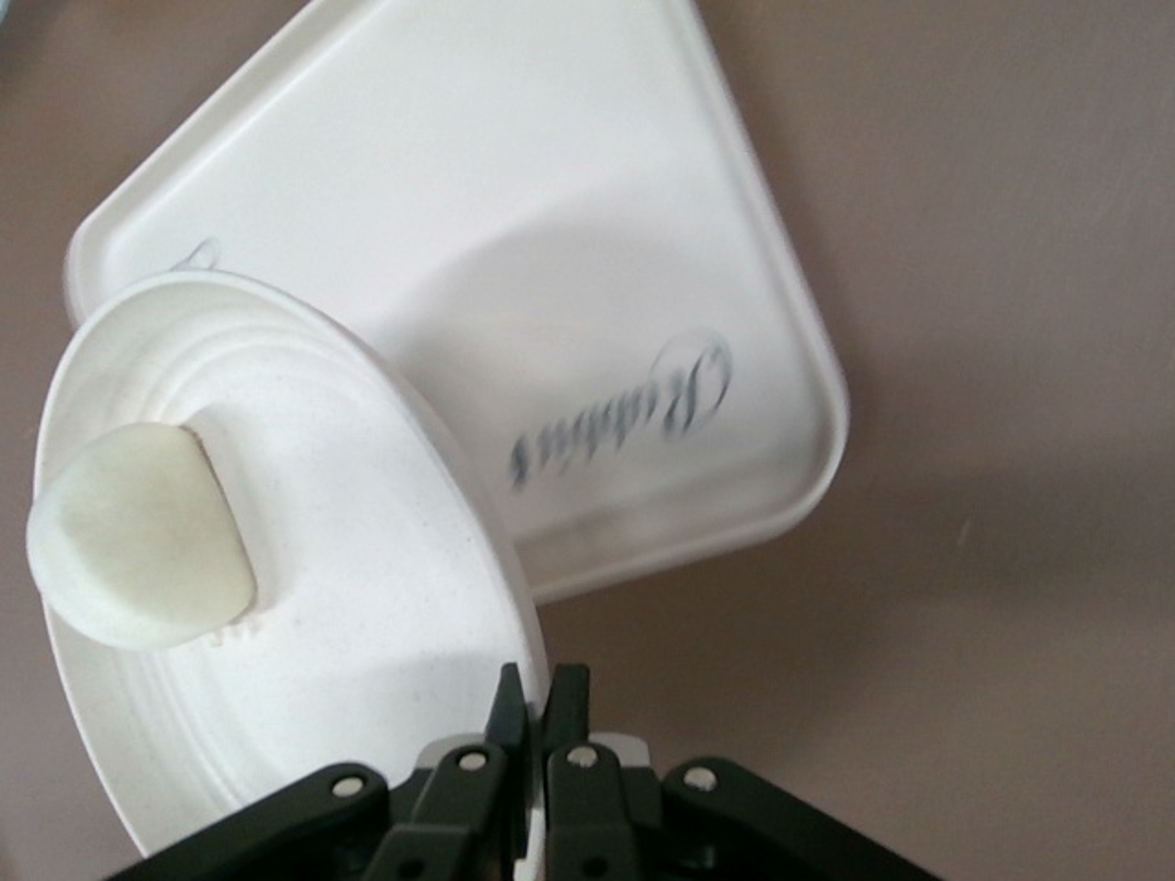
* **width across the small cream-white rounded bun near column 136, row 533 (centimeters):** 5.6
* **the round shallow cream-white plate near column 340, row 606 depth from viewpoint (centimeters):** 18.9
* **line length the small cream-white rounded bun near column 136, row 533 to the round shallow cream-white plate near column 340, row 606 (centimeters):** 6.3
